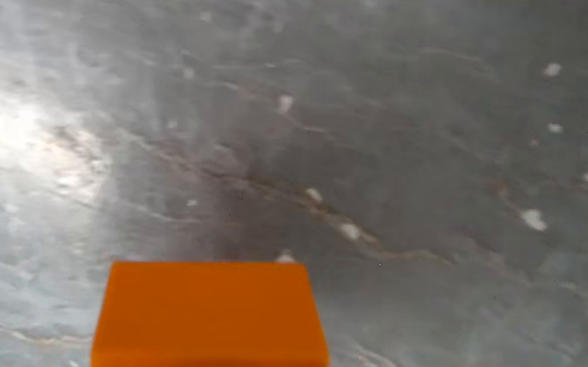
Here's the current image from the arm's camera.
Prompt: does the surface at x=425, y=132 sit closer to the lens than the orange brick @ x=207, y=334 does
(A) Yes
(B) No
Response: (B)

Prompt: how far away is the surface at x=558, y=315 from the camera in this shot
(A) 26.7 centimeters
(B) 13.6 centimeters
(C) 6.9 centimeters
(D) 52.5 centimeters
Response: (B)

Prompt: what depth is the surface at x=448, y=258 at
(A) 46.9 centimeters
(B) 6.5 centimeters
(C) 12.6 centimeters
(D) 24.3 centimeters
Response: (C)

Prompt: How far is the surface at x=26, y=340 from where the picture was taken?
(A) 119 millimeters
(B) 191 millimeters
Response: (A)

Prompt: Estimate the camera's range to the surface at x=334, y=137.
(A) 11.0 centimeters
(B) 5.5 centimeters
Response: (A)

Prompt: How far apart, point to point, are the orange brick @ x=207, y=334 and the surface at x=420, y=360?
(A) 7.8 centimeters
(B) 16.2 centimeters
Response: (A)

